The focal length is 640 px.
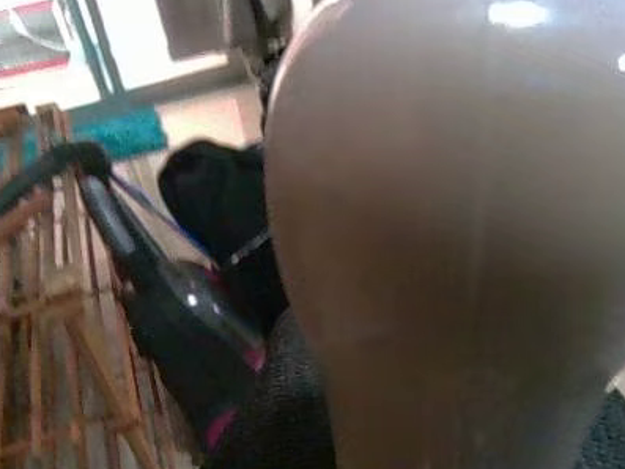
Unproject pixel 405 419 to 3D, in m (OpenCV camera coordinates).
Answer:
(0.009, 0.018, 0.060)

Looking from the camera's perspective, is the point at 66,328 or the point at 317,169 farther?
the point at 66,328

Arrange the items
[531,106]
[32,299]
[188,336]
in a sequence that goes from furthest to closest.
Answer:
[188,336] → [32,299] → [531,106]

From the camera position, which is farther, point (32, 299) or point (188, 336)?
point (188, 336)

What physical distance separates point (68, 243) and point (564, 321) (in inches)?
30.48

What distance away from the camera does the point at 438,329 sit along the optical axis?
55 mm

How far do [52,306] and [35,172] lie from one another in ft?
0.810

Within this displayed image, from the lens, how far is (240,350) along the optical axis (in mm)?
952

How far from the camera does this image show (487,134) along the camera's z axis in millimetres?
49

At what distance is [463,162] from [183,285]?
91.8 cm

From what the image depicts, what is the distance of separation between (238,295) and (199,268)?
0.074 metres

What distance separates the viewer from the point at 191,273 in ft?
3.171

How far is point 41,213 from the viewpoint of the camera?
823 mm

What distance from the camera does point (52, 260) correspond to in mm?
734

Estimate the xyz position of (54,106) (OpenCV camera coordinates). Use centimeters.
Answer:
(-42.4, -21.1, 110.6)

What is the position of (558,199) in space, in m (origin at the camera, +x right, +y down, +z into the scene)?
(0.019, -0.003, 0.049)

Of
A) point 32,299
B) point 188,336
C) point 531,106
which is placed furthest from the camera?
point 188,336

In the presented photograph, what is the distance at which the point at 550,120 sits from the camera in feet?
0.159

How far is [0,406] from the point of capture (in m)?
0.805

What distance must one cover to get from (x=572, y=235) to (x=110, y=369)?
0.734 meters

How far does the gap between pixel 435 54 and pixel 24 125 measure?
1.110 m

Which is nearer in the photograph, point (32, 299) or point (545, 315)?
point (545, 315)

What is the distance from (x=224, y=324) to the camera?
94.6 cm
